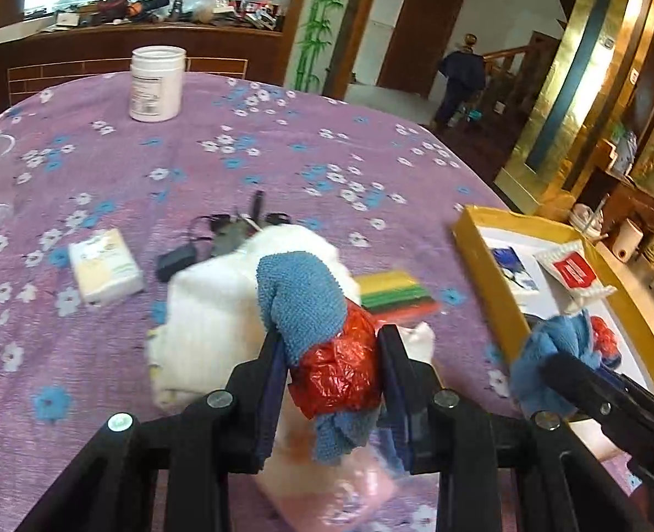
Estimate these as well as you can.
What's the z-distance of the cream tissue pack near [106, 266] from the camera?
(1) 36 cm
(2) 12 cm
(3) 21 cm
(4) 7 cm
(3) 21 cm
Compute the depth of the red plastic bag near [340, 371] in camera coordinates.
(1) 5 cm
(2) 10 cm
(2) 10 cm
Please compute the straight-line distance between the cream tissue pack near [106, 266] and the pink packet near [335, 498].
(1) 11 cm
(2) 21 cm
(2) 21 cm
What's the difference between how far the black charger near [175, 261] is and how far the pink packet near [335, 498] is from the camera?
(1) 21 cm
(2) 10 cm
(2) 10 cm
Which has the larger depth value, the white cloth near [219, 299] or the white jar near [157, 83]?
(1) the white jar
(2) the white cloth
(1) the white jar
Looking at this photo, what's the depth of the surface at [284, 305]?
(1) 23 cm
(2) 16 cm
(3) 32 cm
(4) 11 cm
(4) 11 cm
